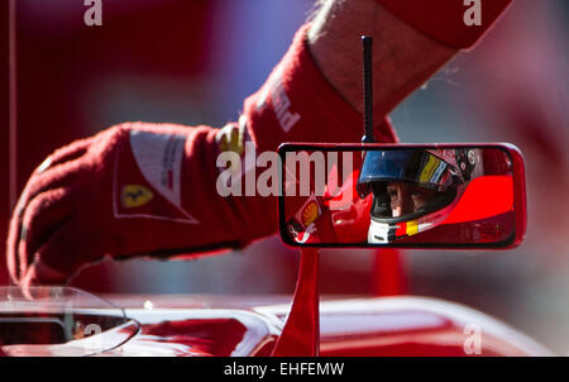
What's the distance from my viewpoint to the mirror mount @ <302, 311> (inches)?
22.9 in
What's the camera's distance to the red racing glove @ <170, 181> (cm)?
76.8 cm
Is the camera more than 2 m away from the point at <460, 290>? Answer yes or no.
no
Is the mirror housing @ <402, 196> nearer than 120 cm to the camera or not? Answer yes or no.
yes
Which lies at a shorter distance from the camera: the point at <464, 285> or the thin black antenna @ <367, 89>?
the thin black antenna @ <367, 89>
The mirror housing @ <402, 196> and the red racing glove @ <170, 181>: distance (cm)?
26.9 cm
